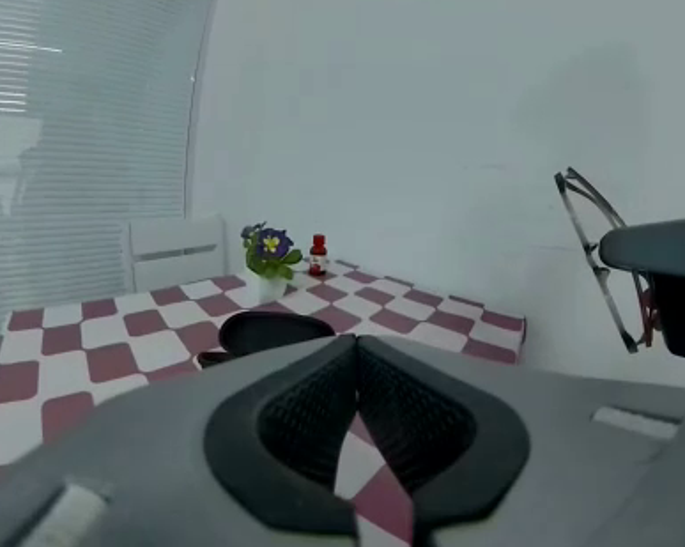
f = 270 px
| which nearer the point at (347, 215) vs the point at (206, 282) | the point at (206, 282) |
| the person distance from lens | no person in this image |
| the case camera distance | 41.8 cm |
